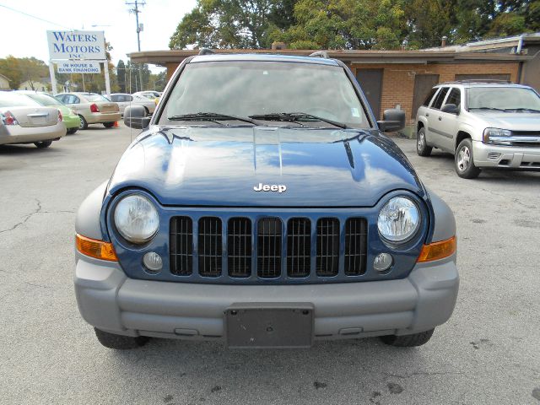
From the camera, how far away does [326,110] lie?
128 inches

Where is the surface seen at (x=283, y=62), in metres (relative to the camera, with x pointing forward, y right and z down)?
(3.56, 0.12, -1.17)

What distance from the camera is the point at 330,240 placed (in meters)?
2.06

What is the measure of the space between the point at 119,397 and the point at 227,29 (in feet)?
119

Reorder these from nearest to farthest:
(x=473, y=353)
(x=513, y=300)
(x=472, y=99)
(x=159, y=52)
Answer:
(x=473, y=353) → (x=513, y=300) → (x=472, y=99) → (x=159, y=52)

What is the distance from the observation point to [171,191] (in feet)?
6.72

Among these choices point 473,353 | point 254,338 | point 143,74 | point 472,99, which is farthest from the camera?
point 472,99

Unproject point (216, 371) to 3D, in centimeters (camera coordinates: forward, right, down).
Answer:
(250, -31, 99)

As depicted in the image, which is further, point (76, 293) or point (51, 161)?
point (51, 161)

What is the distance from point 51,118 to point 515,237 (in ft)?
34.3

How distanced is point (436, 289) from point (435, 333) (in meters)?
1.00

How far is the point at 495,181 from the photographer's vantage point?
8023mm

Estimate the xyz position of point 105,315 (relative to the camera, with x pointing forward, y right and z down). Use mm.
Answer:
(2029, -783, 537)

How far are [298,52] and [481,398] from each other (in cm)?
1334

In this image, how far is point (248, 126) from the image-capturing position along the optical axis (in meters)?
2.92

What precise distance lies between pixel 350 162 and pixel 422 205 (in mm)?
439

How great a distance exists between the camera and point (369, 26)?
21.5m

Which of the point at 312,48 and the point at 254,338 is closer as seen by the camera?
the point at 254,338

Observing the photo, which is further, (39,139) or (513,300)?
(39,139)

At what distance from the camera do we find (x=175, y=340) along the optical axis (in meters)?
2.79

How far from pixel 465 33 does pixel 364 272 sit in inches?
1234

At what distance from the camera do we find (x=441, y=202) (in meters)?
2.42

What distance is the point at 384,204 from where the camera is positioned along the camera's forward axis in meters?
2.07
